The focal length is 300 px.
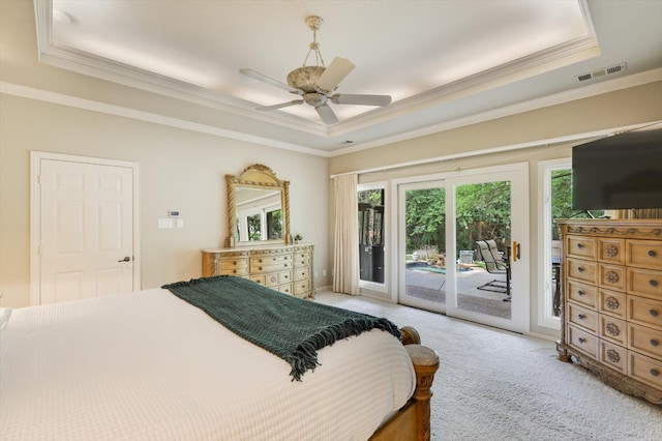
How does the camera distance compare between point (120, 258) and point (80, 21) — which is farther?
point (120, 258)

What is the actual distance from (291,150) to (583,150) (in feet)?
13.4

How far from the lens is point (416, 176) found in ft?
15.3

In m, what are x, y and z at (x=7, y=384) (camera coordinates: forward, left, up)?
(1.09, 1.18, -0.60)

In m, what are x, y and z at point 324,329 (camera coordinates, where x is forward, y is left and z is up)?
(1.43, 0.03, -0.52)

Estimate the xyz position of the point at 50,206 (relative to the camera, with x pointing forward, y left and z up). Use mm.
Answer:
(3219, 3038, 151)

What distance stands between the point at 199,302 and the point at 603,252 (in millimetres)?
3296

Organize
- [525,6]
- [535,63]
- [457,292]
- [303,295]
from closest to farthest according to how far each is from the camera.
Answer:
[525,6] < [535,63] < [457,292] < [303,295]

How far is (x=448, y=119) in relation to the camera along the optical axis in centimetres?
399

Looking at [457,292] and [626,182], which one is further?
[457,292]

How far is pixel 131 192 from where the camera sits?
3.71m

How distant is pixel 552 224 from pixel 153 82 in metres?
4.66

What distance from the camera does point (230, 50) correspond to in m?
2.86

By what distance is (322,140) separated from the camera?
5.04 metres

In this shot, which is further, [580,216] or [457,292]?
[457,292]

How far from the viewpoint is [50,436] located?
32.2 inches

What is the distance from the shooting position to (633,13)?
6.50ft

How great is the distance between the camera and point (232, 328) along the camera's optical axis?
1603mm

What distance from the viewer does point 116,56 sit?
9.79 ft

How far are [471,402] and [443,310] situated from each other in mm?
2193

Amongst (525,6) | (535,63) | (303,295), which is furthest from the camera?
(303,295)

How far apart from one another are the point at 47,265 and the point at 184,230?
1.43m

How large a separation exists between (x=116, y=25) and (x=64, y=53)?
54 centimetres
